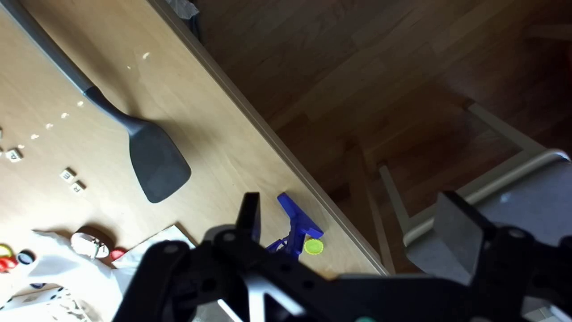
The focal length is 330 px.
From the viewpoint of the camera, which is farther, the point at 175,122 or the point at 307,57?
the point at 307,57

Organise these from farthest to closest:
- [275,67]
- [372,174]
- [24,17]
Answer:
[372,174] > [275,67] > [24,17]

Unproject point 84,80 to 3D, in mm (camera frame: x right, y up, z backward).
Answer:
(-282, 114, -452)

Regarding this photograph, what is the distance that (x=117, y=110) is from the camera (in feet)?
1.56

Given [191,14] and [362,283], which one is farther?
[191,14]

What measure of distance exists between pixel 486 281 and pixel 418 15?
1.23m

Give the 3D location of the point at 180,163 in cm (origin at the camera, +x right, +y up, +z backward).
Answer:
(-15.7, 0.0, -47.7)

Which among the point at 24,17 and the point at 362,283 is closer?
the point at 362,283

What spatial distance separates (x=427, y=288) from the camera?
0.302 ft

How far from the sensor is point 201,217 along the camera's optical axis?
22.08 inches

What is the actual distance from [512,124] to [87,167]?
1.39 m

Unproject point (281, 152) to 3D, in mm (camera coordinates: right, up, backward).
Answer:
(-12, 17, -508)

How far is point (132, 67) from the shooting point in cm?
46.2

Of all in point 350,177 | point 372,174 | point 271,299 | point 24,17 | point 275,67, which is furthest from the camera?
point 372,174

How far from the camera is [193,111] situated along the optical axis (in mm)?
481

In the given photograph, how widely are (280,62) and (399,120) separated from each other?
1.680ft

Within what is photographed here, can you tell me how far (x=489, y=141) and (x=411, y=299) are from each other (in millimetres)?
1423

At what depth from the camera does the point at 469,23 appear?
1.12 m

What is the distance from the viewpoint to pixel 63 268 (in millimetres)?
622

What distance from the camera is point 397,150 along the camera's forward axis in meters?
1.34

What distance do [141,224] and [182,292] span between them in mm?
535

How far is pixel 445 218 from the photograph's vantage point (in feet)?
0.49

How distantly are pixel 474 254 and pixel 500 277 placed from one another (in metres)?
0.04
